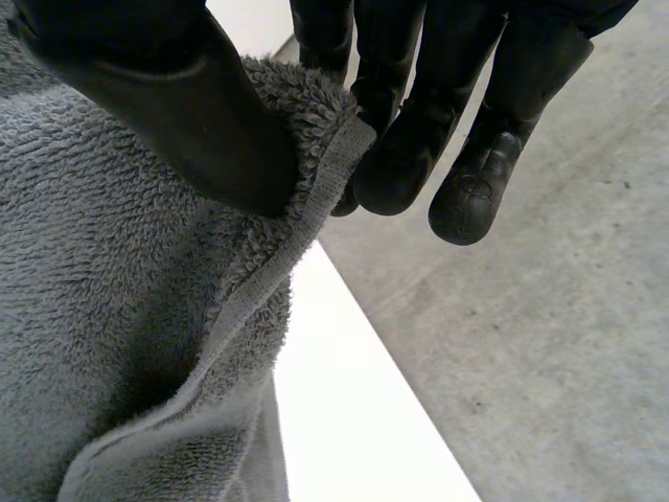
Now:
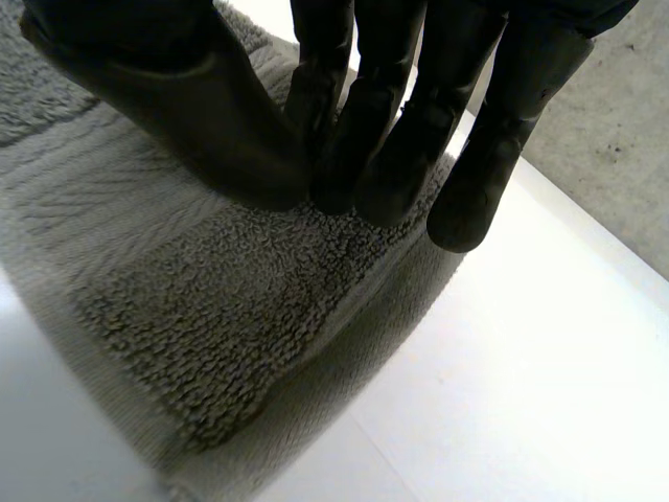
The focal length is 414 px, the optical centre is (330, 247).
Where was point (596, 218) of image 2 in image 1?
[455, 456]
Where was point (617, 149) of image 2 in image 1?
[478, 403]
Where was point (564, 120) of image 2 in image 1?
[444, 365]
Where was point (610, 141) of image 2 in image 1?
[474, 395]
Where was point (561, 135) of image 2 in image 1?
[440, 376]
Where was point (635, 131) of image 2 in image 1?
[492, 393]
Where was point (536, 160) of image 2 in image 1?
[418, 390]
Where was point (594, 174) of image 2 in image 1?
[459, 417]
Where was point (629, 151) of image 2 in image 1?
[486, 408]
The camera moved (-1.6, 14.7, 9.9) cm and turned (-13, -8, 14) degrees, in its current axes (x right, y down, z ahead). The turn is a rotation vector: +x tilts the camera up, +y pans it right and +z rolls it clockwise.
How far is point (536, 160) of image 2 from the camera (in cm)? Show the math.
Same point in image 1: (418, 390)
Lens distortion: small
Without the rotation = (418, 390) rotated by (13, 8, -14) degrees = (496, 264)
Shift in y = 264 − 160 = 104 px
Pixels from centre = 264 − 247 = 17 px
Depth = (focal length × move down − pixels from centre × move ahead) / shift = (414 × 14.7 − 17 × 9.9) / 104 = (6085.8 − 168.3) / 104 = 5917.5 / 104 = 56.9 cm
